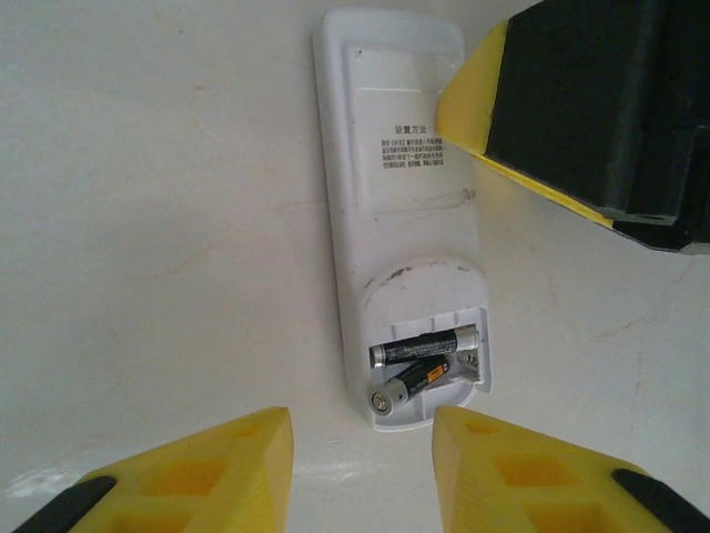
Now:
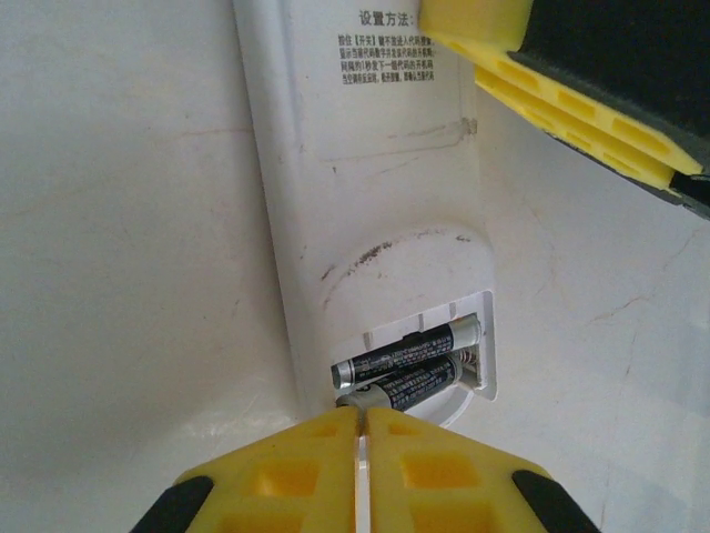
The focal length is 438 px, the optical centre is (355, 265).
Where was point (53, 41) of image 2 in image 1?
[222, 157]
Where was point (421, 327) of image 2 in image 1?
[433, 328]
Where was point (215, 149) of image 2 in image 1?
[304, 211]
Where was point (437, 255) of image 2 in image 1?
[446, 277]
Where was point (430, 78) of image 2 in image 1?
[441, 163]
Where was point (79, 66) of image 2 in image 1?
[233, 168]
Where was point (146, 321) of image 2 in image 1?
[260, 316]
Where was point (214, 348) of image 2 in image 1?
[300, 336]
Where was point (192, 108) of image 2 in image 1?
[291, 187]
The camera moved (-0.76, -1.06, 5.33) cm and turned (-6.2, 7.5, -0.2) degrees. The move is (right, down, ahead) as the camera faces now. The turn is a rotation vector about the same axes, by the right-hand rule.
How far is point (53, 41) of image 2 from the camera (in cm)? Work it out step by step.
Same point in image 1: (222, 157)
Lens distortion: small
Without the rotation = (222, 157) rotated by (6.2, -7.5, 0.2) degrees = (151, 97)
Parallax in x = 151 − 53 = 98 px
Pixels from centre = 151 − 355 = -204 px
Depth = (focal length × move right − pixels from centre × move ahead) / parallax = (438 × (-0.76) − (-204) × 5.33) / 98 = (-332.88 − (-1087.32)) / 98 = 754.44 / 98 = 7.7 cm
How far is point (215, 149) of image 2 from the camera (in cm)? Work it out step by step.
Same point in image 1: (304, 211)
Lens distortion: small
Without the rotation = (304, 211) rotated by (6.2, -7.5, 0.2) degrees = (243, 160)
Parallax in x = 243 − 215 = 28 px
Pixels from centre = 243 − 355 = -112 px
Depth = (focal length × move right − pixels from centre × move ahead) / parallax = (438 × (-0.76) − (-112) × 5.33) / 28 = (-332.88 − (-596.96)) / 28 = 264.08 / 28 = 9.4 cm
